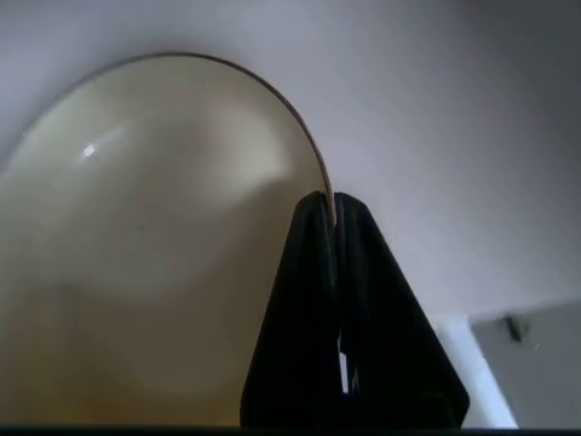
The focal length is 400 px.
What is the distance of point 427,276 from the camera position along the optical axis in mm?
151

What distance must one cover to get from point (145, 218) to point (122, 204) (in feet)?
0.04

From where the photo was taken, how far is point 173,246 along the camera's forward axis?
6.68 inches

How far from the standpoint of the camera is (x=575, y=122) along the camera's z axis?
15.7cm

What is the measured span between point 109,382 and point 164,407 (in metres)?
0.03

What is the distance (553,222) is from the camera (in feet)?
0.49

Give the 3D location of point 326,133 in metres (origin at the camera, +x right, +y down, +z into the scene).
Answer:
(0.015, -0.036, 0.169)

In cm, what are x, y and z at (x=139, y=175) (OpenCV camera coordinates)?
(-6.6, -1.9, 17.4)

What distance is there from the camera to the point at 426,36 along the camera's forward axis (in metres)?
0.17

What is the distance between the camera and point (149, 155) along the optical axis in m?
0.17

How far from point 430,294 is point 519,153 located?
0.221 ft

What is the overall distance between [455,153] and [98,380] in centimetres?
17.2

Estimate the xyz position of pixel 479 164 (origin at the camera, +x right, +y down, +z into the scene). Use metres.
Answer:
(0.076, -0.022, 0.157)

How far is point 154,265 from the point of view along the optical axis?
170 mm

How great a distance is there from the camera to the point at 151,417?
0.497 ft

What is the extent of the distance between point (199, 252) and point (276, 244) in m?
0.03

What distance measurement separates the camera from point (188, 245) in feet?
0.55

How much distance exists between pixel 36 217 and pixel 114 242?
0.04m
